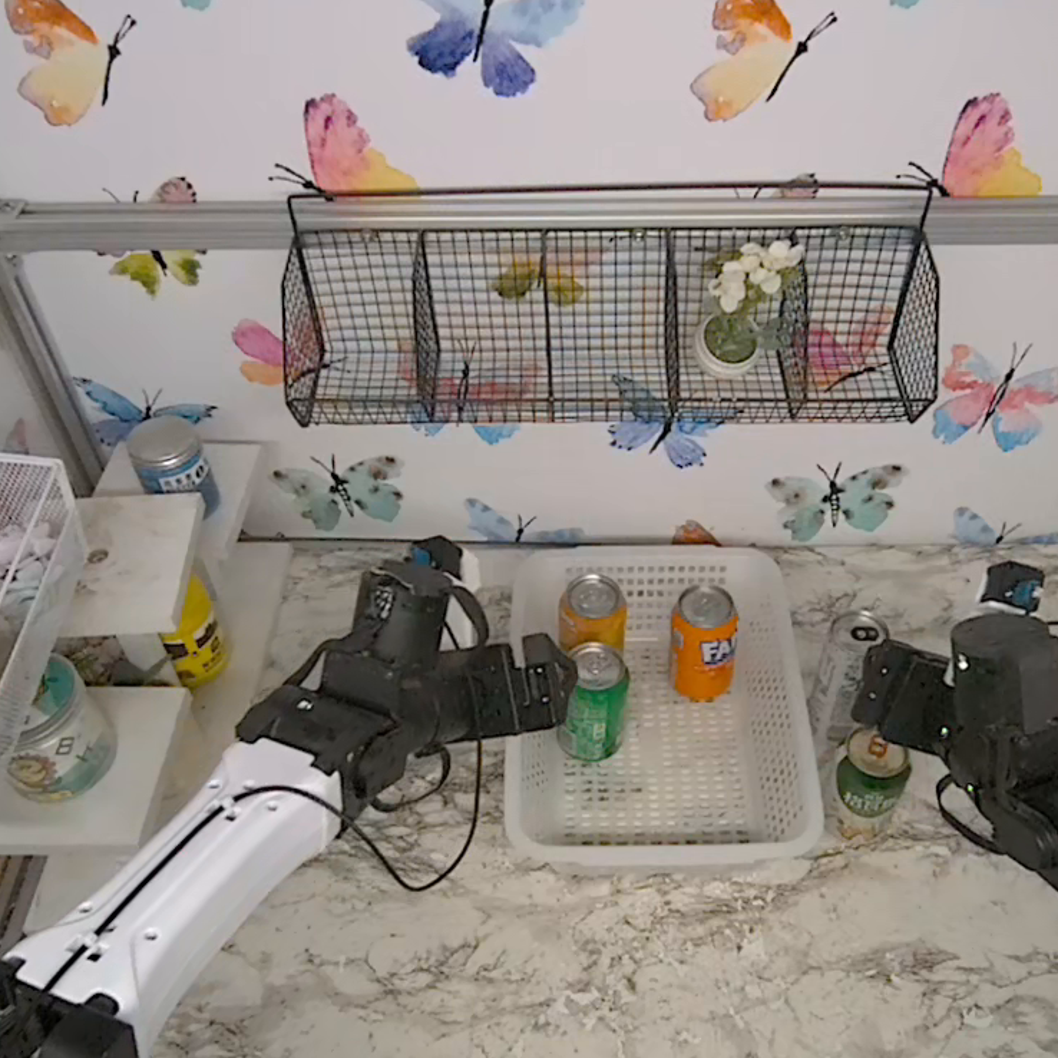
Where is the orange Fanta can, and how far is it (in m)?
(704, 618), 1.016 m
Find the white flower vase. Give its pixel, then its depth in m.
(751, 288), 0.909 m
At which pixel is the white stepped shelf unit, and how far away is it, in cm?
(221, 544), 102.1 cm
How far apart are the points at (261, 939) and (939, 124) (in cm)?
91.2
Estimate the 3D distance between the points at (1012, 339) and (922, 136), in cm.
23.7
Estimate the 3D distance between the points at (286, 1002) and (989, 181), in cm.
93.4
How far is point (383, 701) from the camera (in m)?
0.649
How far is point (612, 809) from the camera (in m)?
1.013
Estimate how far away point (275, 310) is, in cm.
90.2
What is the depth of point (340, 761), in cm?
58.8
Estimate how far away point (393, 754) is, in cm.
63.1
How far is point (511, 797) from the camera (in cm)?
90.7
